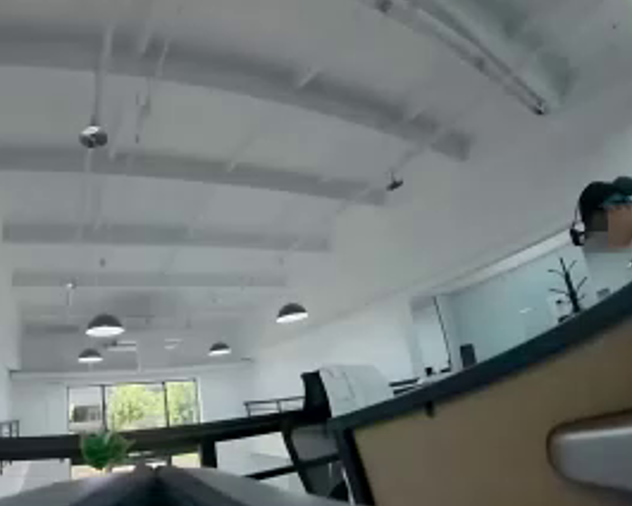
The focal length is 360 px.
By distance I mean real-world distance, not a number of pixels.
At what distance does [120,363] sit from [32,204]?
11.075 ft

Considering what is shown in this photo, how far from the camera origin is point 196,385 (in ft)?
20.369

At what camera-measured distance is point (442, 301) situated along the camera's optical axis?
21.922ft

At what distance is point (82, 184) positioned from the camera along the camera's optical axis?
3.470m

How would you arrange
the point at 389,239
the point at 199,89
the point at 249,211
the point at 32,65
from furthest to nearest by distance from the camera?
the point at 389,239 > the point at 249,211 > the point at 199,89 > the point at 32,65

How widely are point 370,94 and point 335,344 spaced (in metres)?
4.111

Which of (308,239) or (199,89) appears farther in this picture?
(308,239)

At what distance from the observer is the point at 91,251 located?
177.80 inches

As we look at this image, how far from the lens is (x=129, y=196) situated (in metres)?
4.017

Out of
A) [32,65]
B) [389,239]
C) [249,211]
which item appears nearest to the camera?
[32,65]

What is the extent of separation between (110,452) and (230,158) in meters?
3.793

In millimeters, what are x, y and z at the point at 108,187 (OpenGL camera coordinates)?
(-2319, 830, -3687)

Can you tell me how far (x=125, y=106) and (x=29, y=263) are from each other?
3307mm

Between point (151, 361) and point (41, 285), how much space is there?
95.71 inches

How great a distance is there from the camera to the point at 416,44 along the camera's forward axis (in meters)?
3.251

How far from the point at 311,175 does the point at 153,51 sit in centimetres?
282.2

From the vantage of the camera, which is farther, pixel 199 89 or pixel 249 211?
pixel 249 211

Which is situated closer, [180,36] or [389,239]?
[180,36]

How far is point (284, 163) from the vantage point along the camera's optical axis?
4533 mm

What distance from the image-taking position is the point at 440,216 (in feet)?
18.732

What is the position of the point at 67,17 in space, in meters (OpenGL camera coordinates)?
(-1.521, 1.741, -1.885)

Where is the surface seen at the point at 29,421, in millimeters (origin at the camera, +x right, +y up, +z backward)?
(-4363, -2811, -4132)

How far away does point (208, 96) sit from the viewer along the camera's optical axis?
313.1cm
